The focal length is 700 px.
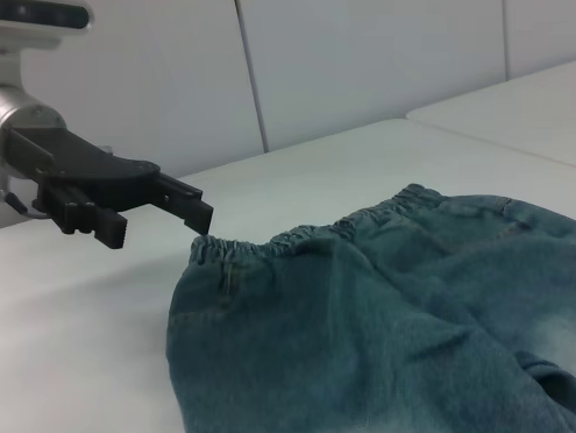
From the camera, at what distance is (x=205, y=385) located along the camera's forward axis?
423mm

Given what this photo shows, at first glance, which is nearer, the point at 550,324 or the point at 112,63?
the point at 550,324

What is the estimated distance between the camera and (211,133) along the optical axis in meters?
0.93

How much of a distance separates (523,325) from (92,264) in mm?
416

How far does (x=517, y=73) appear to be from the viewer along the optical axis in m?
1.06

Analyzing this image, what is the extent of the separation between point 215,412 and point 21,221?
1.903 ft

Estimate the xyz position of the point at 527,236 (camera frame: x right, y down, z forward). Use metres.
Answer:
(0.181, 0.015, 0.537)

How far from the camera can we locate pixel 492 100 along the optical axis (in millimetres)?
985

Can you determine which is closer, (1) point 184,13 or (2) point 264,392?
(2) point 264,392

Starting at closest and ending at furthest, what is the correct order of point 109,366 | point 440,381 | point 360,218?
point 440,381 < point 109,366 < point 360,218

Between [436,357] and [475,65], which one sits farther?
[475,65]

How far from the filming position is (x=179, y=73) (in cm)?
88.8

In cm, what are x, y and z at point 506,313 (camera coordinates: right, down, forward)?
(14.1, 6.3, 46.0)

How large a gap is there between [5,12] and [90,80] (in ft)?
1.22

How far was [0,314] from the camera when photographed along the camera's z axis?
2.023ft

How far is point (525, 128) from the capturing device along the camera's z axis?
0.84m

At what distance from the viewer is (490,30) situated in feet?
3.35

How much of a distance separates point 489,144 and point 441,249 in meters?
0.30

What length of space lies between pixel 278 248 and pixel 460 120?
451mm

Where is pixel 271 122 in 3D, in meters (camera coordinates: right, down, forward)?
(-0.022, -0.127, 0.950)

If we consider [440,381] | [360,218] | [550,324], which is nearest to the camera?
[440,381]

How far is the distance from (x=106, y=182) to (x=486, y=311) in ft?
0.88

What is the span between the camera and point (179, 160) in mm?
923
